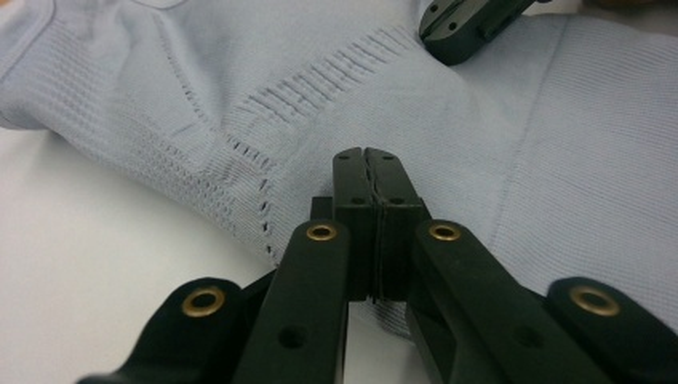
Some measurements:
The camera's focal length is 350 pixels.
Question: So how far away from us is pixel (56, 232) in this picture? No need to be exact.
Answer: 14 cm

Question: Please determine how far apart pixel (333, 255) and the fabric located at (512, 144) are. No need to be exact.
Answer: 7 cm

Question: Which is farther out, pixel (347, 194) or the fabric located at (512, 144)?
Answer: The fabric located at (512, 144)

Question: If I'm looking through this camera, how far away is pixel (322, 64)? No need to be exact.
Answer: 12 cm

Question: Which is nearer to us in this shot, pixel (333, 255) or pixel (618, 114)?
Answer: Pixel (333, 255)

